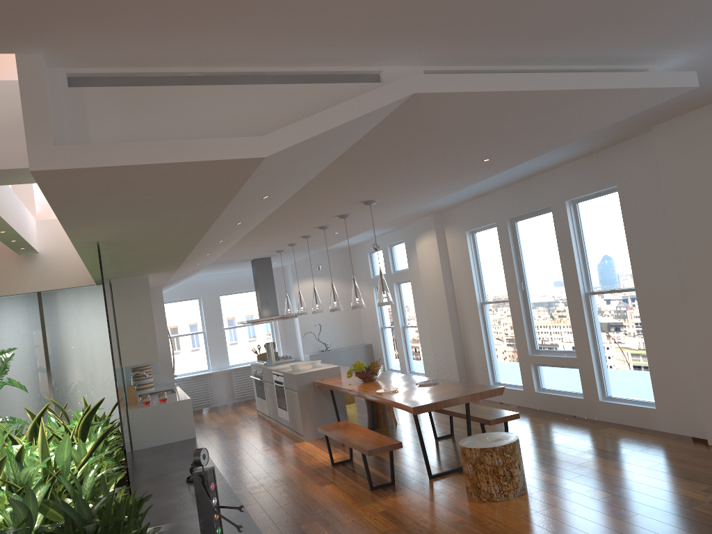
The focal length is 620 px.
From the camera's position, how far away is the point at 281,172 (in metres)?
3.23

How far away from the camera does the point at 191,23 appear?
224cm

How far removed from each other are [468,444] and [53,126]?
3.66 metres

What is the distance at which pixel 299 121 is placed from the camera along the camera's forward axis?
262 cm

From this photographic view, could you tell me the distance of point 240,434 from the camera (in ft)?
28.6

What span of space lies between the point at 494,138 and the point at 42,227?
554cm

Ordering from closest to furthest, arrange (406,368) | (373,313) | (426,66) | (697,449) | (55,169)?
(55,169) → (426,66) → (697,449) → (406,368) → (373,313)

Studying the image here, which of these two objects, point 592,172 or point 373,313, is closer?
point 592,172

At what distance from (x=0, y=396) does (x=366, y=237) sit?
6171 mm

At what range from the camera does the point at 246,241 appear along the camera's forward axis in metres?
7.45

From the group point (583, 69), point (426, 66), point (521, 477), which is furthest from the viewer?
point (521, 477)

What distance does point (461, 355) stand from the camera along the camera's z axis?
29.3ft

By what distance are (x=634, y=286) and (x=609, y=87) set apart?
309cm

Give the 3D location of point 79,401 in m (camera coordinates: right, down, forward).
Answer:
(-3.22, 1.57, 7.17)

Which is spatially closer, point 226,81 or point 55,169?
point 55,169

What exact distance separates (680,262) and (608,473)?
6.04 ft

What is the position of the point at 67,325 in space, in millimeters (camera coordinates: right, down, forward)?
(-3377, 679, 7207)

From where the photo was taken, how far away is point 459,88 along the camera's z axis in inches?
115

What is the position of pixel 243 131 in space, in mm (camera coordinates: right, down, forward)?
(-489, -585, 2666)

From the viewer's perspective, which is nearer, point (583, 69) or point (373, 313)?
point (583, 69)

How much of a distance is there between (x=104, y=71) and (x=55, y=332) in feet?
18.1

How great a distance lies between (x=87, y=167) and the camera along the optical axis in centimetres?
231

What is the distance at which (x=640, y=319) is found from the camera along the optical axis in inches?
232
